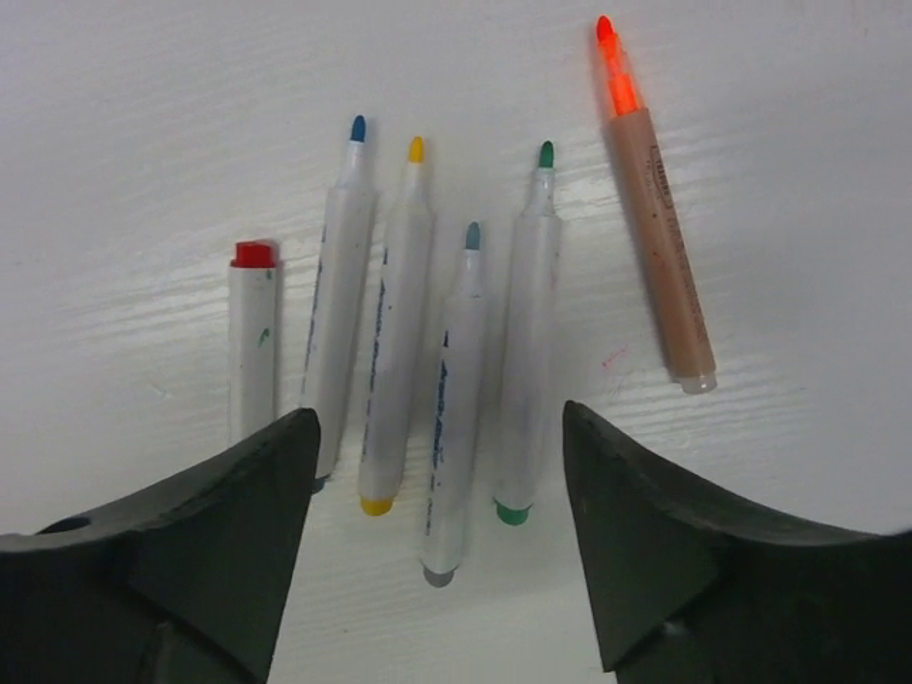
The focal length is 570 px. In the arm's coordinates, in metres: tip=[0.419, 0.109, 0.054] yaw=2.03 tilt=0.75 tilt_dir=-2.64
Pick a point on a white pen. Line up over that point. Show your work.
White pen: pixel (463, 309)
Where the gripper would land: (444, 402)
Error right in the picture ≈ 0.006 m
Error up in the picture ≈ 0.027 m
Picture right, in the arm's axes = (cos(yaw), sin(yaw)) = (cos(2.03), sin(2.03)) = (-0.443, 0.896)
Picture up, in the arm's axes = (-sin(yaw), cos(yaw)) = (-0.896, -0.443)
Move = error right · picture right + error up · picture up = 0.006 · (-0.443, 0.896) + 0.027 · (-0.896, -0.443) = (-0.027, -0.007) m
Goal = tip + move = (0.419, 0.109) + (-0.027, -0.007) = (0.392, 0.102) m
Length of the move = √((-0.027)² + (-0.007)²) = 0.028 m
Lined up already (within 0.02 m)? 0.028 ≥ 0.02, so no
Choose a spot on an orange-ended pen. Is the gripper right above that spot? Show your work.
Orange-ended pen: pixel (676, 302)
Where the gripper would land: (444, 402)
Error right in the picture ≈ 0.066 m
Error up in the picture ≈ 0.029 m
Picture right, in the arm's axes = (cos(yaw), sin(yaw)) = (cos(2.03), sin(2.03)) = (-0.443, 0.896)
Picture up, in the arm's axes = (-sin(yaw), cos(yaw)) = (-0.896, -0.443)
Move = error right · picture right + error up · picture up = 0.066 · (-0.443, 0.896) + 0.029 · (-0.896, -0.443) = (-0.055, 0.046) m
Goal = tip + move = (0.419, 0.109) + (-0.055, 0.046) = (0.364, 0.155) m
Length of the move = √((-0.055)² + 0.046²) = 0.072 m
Lined up (within 0.02 m)? 0.072 ≥ 0.02, so no
